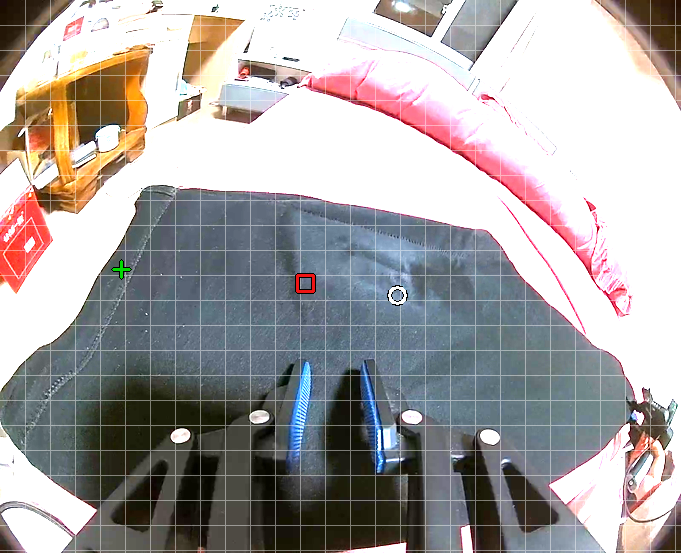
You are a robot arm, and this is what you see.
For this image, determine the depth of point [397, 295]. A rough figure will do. 0.17 meters
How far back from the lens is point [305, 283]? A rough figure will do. 0.15 meters
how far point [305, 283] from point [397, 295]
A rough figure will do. 0.06 meters
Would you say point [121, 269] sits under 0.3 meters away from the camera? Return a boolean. True
